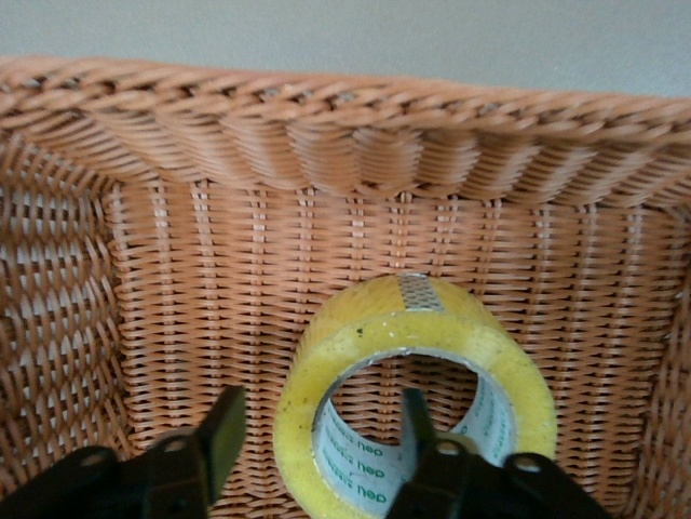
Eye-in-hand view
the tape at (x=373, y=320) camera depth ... 16 centimeters
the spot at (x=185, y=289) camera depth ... 20 centimeters
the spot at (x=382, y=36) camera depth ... 18 centimeters
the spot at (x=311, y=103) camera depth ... 14 centimeters
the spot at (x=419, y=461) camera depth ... 11 centimeters
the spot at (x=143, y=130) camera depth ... 15 centimeters
